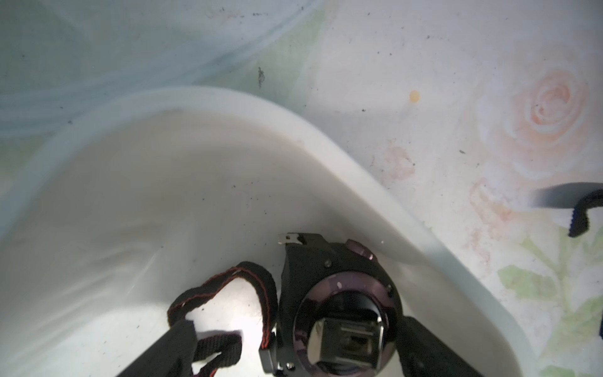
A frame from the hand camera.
sideways and up-down end effector shift to the strap at pixel <225, 343>: left by 3.9 centimetres, down by 3.1 centimetres
remaining stroke from the fingertips to the strap at pixel <225, 343>: 0.9 centimetres
